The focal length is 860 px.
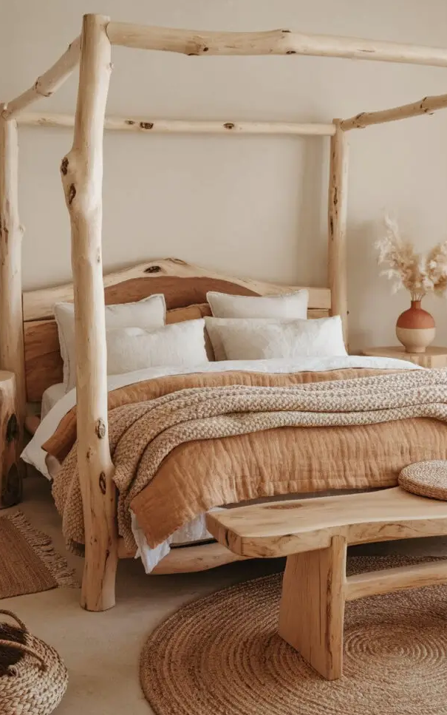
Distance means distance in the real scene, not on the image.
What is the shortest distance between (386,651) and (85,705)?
2.88 feet

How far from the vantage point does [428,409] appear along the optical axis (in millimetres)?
3002

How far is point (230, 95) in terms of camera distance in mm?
4664

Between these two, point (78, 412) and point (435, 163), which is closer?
point (78, 412)

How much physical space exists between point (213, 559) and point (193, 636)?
319 millimetres

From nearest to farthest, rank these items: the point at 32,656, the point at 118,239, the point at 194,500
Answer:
the point at 32,656
the point at 194,500
the point at 118,239

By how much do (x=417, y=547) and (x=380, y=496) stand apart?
0.83 m

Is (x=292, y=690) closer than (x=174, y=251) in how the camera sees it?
Yes

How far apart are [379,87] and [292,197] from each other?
86 cm

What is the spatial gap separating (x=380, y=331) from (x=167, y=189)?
158 centimetres

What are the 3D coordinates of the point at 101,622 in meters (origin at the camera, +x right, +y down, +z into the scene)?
(-0.38, 0.84, 2.70)

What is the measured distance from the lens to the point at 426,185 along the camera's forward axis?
5.21m

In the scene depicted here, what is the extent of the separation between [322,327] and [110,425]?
5.40ft

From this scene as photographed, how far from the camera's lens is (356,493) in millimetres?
2836

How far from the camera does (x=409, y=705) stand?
2208 millimetres

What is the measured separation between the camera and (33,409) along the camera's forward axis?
430 centimetres

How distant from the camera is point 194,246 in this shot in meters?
4.67

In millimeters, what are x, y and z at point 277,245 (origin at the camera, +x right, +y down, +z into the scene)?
(308, -642, 4891)

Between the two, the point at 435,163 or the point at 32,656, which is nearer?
the point at 32,656

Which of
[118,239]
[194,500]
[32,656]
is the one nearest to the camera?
[32,656]

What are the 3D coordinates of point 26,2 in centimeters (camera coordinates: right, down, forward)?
(-96, -173, 417)

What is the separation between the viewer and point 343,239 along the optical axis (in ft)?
16.0

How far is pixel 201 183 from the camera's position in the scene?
15.3 ft
